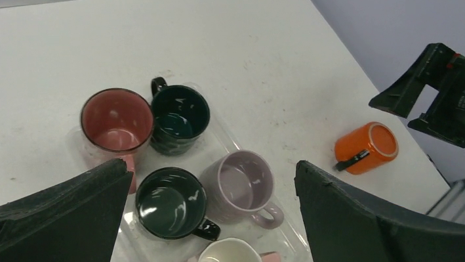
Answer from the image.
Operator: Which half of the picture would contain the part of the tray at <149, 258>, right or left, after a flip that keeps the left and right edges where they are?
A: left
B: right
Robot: A
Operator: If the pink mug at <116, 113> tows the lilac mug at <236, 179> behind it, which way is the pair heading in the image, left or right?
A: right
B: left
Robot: B
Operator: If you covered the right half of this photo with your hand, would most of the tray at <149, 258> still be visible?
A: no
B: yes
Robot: B
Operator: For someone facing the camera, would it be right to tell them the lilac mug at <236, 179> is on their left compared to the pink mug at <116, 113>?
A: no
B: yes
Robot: B
